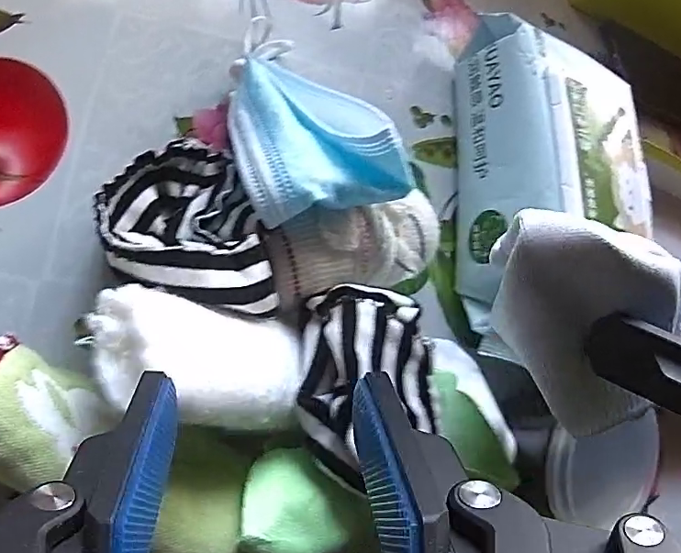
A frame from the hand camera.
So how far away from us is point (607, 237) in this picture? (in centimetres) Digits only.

13.6

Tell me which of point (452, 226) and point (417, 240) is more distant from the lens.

point (452, 226)

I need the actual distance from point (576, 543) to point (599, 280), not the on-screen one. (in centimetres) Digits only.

8.2

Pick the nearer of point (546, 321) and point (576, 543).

point (576, 543)

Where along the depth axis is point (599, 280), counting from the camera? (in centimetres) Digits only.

14.0

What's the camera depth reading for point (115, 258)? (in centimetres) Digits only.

16.9

